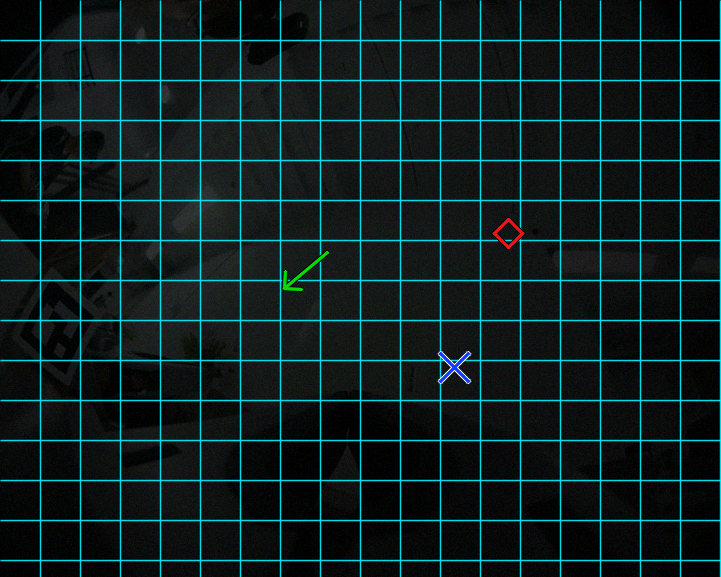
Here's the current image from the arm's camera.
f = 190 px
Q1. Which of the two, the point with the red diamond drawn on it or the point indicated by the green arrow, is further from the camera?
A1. I think the point indicated by the green arrow.

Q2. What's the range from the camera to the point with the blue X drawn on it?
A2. It's about 33.2 centimetres away.

